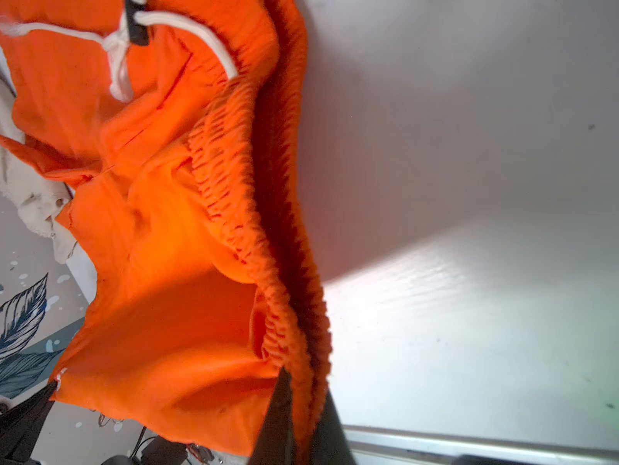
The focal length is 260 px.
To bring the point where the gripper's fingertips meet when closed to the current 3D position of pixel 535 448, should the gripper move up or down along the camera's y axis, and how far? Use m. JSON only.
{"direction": "down", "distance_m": 0.042}

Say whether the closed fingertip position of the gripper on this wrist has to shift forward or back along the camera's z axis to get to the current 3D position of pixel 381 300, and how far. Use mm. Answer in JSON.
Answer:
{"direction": "forward", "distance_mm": 46}

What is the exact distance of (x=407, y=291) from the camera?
5.16 inches

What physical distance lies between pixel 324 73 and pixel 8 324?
2.985 ft

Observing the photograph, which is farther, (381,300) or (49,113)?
(49,113)

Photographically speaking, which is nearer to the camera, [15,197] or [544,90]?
[544,90]

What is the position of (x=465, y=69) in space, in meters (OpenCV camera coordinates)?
(0.053, -0.051, 0.089)

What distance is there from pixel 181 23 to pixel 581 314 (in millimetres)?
201

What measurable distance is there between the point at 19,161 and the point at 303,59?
1.983 ft

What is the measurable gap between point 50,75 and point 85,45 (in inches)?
4.38

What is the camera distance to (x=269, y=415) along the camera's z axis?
0.229 ft

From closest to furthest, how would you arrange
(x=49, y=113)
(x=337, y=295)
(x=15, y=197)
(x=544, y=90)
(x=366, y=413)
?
(x=544, y=90) < (x=337, y=295) < (x=366, y=413) < (x=49, y=113) < (x=15, y=197)

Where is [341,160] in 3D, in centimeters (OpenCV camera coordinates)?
(1.5, -3.2, 12.6)

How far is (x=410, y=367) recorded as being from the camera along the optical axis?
0.146 meters

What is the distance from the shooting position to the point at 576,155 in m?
0.082

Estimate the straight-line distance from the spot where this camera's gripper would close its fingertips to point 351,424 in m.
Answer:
0.134

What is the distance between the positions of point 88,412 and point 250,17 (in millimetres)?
886

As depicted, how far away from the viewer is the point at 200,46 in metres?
0.129

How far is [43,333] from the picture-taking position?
2.064 ft

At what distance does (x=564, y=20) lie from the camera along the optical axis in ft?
0.242

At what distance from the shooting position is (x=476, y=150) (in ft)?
0.312

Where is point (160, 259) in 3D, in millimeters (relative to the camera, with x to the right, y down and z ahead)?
(-129, 21, 222)

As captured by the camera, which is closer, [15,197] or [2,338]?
[15,197]

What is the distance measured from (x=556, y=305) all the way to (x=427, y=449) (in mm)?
114

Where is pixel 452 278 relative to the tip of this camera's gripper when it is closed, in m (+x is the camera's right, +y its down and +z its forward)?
(0.066, -0.030, 0.021)

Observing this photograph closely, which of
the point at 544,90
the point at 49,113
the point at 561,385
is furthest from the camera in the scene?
the point at 49,113

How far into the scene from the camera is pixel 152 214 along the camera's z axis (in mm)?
205
